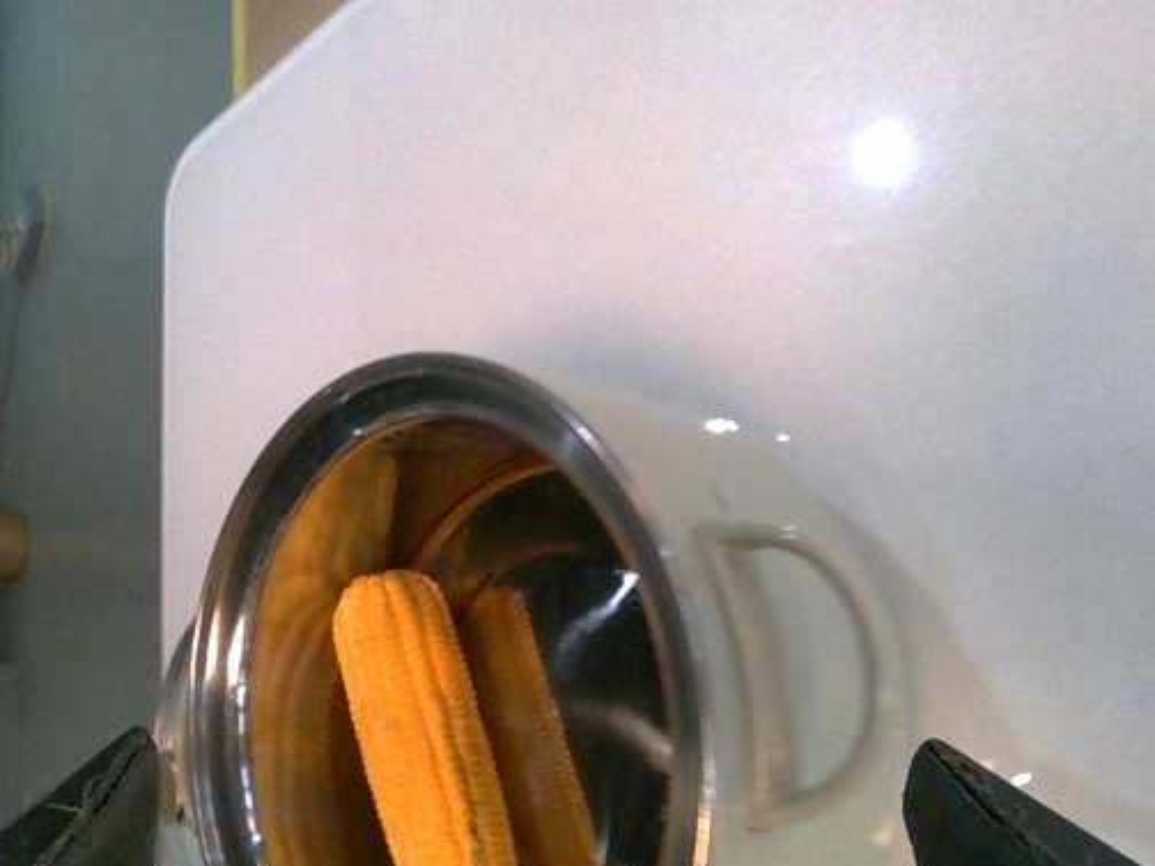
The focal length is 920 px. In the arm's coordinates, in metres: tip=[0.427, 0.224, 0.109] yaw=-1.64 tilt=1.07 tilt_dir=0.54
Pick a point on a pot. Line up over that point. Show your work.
Pot: at (712, 614)
Where the gripper would land: (1100, 809)
Error right in the picture: about -0.043 m
Error up in the picture: about 0.042 m
Picture right, in the arm's axes = (cos(yaw), sin(yaw)) = (cos(-1.64), sin(-1.64)) = (-0.069, -0.998)
Picture up, in the arm's axes = (-sin(yaw), cos(yaw)) = (0.998, -0.069)
Move = error right * picture right + error up * picture up = -0.043 * (-0.069, -0.998) + 0.042 * (0.998, -0.069) = (0.045, 0.040) m
New position = tip + move = (0.427, 0.224) + (0.045, 0.040) = (0.472, 0.264) m
Length of the move = sqrt(0.045^2 + 0.040^2) = 0.060 m
Lined up before the move (within 0.02 m)? 0.060 >= 0.02, so no
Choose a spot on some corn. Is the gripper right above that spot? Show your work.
Corn: at (405, 676)
Where the gripper would land: (1100, 809)
Error right in the picture: about -0.188 m
Error up in the picture: about 0.045 m
Picture right, in the arm's axes = (cos(yaw), sin(yaw)) = (cos(-1.64), sin(-1.64)) = (-0.069, -0.998)
Picture up, in the arm's axes = (-sin(yaw), cos(yaw)) = (0.998, -0.069)
Move = error right * picture right + error up * picture up = -0.188 * (-0.069, -0.998) + 0.045 * (0.998, -0.069) = (0.058, 0.185) m
New position = tip + move = (0.427, 0.224) + (0.058, 0.185) = (0.485, 0.409) m
Length of the move = sqrt(0.058^2 + 0.185^2) = 0.194 m
Lined up (within 0.02 m)? 0.194 >= 0.02, so no
